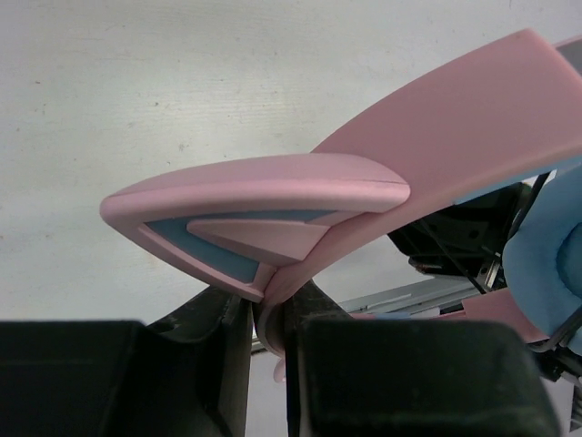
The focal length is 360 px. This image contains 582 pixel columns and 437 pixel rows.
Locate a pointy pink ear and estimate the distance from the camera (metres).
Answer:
[264, 196], 0.072 metres

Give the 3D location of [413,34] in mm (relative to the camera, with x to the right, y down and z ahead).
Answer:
(156, -227, 428)

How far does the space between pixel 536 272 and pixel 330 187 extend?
0.436 feet

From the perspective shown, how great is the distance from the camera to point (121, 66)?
0.318 m

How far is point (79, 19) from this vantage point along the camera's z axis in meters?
0.301

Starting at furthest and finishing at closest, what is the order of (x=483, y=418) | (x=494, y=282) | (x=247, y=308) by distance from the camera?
(x=494, y=282) > (x=247, y=308) > (x=483, y=418)

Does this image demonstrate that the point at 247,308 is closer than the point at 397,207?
No

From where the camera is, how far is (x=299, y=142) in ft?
1.296

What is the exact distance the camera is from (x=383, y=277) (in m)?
0.468

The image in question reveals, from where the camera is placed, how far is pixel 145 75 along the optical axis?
12.86 inches

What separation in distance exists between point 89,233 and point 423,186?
333 mm

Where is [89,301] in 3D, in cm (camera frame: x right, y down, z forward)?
(-18.6, 7.6, 33.9)

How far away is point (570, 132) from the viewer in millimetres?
62

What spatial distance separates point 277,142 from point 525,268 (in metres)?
0.277

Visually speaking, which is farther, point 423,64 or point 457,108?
point 423,64

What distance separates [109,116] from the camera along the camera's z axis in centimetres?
32.1

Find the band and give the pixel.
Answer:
(437, 137)

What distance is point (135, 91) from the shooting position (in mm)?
326

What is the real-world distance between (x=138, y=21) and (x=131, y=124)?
9.1 cm
